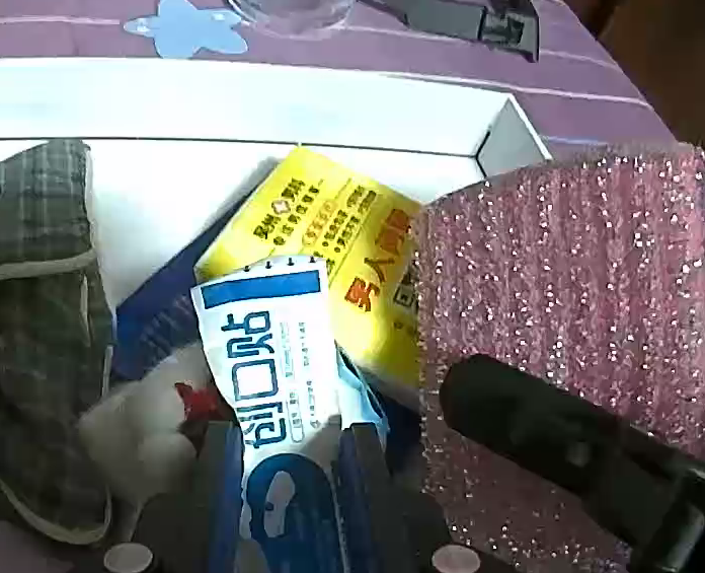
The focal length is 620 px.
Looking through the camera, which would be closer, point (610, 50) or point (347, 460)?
point (347, 460)

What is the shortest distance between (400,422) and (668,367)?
0.263 feet

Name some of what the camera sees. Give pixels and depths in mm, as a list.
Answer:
- yellow packet [325,230]: 190 mm
- small white plush toy [143,423]: 121 mm
- black clip [467,7]: 338 mm
- white-and-blue plaster packet [275,372]: 124 mm
- sponge [568,291]: 134 mm

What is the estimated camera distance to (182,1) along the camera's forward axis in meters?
0.302

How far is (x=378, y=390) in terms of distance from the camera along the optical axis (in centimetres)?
17.4

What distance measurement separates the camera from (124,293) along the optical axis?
0.191 m

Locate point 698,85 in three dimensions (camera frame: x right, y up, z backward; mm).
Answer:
(415, 232, -627)

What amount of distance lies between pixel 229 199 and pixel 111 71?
0.213ft

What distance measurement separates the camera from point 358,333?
0.568 feet

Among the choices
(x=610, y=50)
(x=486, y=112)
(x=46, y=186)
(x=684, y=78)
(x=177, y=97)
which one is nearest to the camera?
(x=46, y=186)

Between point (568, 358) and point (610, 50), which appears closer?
point (568, 358)

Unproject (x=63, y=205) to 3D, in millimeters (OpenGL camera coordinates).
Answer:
(-78, 22, -155)

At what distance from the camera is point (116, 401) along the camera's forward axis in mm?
122

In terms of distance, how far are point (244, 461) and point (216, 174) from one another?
0.138 meters

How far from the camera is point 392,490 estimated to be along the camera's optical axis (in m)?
0.098

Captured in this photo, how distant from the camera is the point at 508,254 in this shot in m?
0.143

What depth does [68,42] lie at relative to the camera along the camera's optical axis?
0.261m

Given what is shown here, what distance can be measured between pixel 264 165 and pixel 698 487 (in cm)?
19.8
